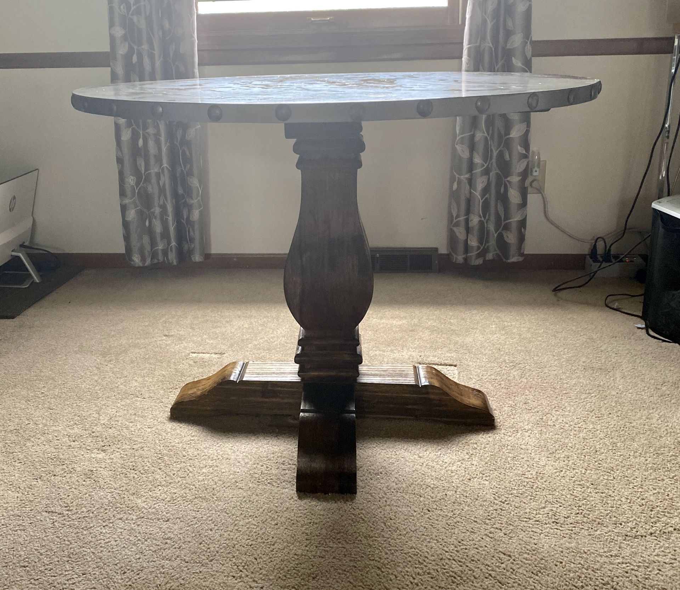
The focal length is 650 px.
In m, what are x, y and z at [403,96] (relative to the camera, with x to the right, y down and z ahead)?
(0.11, -0.36, 1.17)

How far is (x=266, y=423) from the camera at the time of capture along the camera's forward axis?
5.29 feet

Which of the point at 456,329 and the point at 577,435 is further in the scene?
the point at 456,329

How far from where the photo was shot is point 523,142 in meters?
2.54

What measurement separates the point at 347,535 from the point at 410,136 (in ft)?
6.24

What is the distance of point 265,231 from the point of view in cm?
287

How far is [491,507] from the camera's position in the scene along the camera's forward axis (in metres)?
1.28

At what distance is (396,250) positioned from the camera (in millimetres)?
2814

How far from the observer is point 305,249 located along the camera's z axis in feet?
4.70

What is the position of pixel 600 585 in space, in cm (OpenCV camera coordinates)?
(43, 48, 108)

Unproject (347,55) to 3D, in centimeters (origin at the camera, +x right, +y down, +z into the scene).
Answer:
(3, -97, 262)

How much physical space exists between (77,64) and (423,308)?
177 centimetres

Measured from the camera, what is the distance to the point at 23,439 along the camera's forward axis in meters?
1.54

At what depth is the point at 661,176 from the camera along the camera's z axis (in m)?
2.51

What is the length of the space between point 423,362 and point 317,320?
1.84ft

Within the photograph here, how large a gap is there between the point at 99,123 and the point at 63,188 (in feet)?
1.13

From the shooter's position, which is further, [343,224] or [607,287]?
[607,287]

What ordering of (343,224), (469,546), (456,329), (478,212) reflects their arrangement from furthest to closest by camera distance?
(478,212) > (456,329) > (343,224) > (469,546)

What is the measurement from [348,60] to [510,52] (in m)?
0.63

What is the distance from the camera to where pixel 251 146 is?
2.76m

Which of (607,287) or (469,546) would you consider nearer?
(469,546)

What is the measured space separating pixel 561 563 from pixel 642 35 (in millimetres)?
2200

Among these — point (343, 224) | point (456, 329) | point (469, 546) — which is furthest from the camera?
point (456, 329)
